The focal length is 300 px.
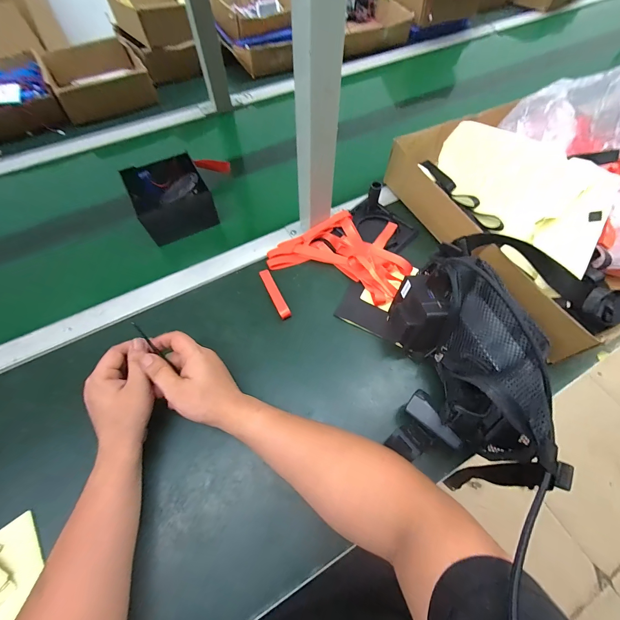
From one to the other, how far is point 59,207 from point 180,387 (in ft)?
2.918

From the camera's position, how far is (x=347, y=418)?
0.386 metres

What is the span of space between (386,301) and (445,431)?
19.1cm

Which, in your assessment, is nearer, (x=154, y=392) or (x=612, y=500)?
(x=154, y=392)

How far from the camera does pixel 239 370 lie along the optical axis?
407mm

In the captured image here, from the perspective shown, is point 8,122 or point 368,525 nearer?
point 368,525

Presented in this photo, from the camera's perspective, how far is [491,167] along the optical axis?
1.600 ft

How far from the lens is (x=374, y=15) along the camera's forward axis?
90.6 cm

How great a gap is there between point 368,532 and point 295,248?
0.387 m

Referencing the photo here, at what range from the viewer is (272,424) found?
1.076 ft

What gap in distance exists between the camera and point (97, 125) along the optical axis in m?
0.694

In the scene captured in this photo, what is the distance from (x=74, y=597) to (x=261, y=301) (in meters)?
0.351

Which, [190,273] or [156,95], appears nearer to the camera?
[190,273]

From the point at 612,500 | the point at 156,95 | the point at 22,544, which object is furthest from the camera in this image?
the point at 612,500

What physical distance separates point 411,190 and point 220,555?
0.590 meters

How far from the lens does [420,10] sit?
0.818 metres

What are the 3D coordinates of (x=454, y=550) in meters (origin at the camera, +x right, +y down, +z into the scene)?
(0.113, 0.189, 0.235)

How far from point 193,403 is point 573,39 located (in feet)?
6.286

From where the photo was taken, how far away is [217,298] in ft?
1.504

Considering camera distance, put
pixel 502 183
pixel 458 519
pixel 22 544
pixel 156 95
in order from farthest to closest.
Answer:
pixel 156 95
pixel 502 183
pixel 22 544
pixel 458 519

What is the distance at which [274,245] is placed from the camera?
1.709ft

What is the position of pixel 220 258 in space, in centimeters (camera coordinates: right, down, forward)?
(-14.7, -8.5, 49.2)

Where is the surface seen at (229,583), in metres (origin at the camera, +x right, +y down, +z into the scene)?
(-0.083, 0.284, 0.310)
